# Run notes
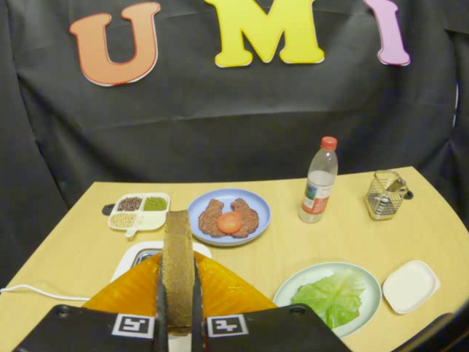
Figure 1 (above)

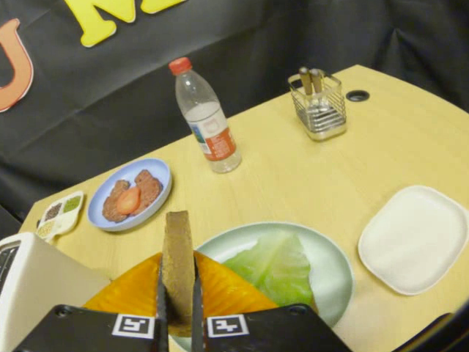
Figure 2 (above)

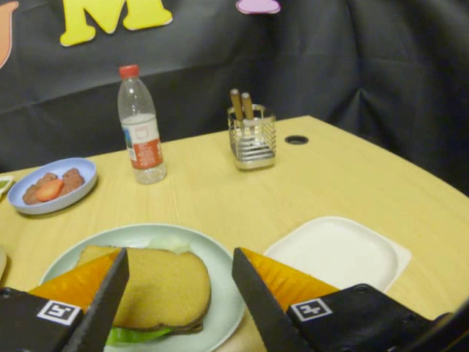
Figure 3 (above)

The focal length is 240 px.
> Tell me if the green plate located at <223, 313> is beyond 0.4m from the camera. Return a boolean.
false
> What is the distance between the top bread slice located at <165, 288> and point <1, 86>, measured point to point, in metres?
approximately 0.798m
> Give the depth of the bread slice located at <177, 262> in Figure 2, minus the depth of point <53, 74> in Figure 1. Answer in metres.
-0.417m
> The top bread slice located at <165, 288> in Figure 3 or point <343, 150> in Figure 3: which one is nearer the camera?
the top bread slice located at <165, 288> in Figure 3
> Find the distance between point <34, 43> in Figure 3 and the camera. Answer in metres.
approximately 0.391m
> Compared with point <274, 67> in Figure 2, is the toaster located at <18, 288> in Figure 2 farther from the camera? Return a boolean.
false
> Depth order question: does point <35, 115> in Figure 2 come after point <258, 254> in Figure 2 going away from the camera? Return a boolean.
true
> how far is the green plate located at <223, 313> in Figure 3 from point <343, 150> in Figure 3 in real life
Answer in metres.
approximately 0.452m
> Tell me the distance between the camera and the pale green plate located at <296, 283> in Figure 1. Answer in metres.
approximately 0.384m
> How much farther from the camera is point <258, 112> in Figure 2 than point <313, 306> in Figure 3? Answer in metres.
0.524m
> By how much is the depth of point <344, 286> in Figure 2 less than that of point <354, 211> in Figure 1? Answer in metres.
0.391m
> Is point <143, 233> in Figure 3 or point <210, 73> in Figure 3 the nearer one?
point <143, 233> in Figure 3
